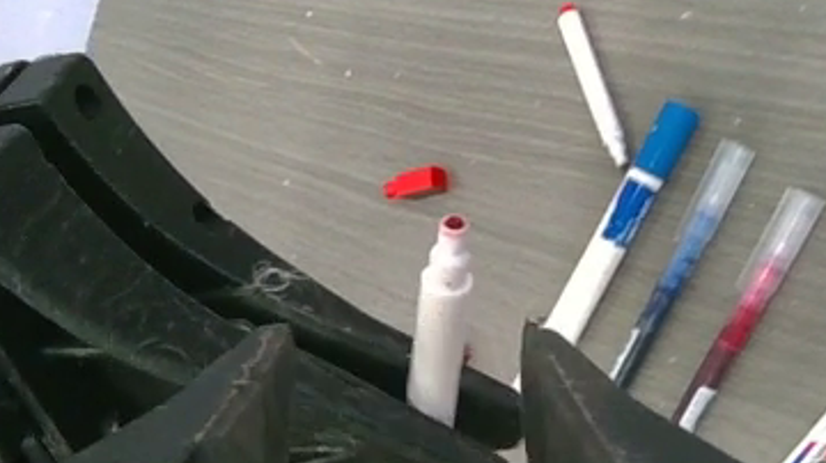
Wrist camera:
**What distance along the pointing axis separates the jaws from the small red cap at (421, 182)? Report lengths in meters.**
Around 0.22 m to go.

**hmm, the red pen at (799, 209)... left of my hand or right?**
Right, as far as I can tell.

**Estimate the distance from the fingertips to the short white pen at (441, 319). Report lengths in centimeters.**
About 2 cm.

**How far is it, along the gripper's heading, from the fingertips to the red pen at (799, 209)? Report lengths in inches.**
5 in along the approach axis.

